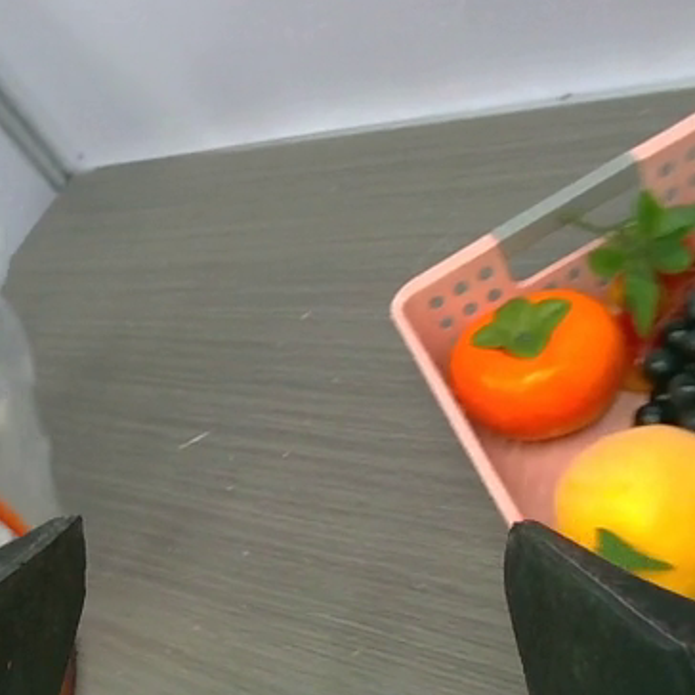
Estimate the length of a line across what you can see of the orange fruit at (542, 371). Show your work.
Actual size ≈ 7.4 cm
Opposite edges: (508, 302), (572, 430)
Size in pixels = √((572 − 508)² + (430 − 302)²) = 143 px
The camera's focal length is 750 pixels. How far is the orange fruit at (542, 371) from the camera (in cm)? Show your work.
Distance from the camera = focal length × actual size / size in pixels = 750 × 7.4 / 143 = 38.8 cm
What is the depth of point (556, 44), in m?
0.550
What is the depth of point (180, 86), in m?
0.747
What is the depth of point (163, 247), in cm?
71.1
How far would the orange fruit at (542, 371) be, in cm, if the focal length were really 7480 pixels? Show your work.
Distance from the camera = focal length × actual size / size in pixels = 7480 × 7.4 / 143 = 387.1 cm
